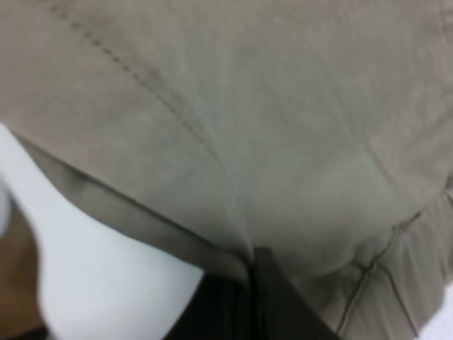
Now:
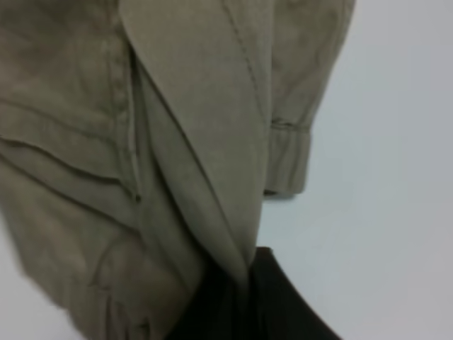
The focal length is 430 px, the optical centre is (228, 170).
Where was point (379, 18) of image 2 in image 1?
out of view
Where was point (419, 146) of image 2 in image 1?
out of view
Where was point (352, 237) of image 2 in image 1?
out of view
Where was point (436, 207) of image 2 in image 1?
out of view
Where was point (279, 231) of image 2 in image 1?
out of view
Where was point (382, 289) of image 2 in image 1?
out of view
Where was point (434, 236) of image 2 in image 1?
out of view
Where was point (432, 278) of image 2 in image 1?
out of view
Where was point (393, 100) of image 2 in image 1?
out of view
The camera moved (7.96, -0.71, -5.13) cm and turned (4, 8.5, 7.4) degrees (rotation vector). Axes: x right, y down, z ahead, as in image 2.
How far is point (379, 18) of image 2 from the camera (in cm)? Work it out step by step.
Match in image 1: out of view, so can't triangulate
Estimated depth ≈ 30.4 cm
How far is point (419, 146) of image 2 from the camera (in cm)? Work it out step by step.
Match in image 1: out of view, so can't triangulate
Estimated depth ≈ 34.3 cm
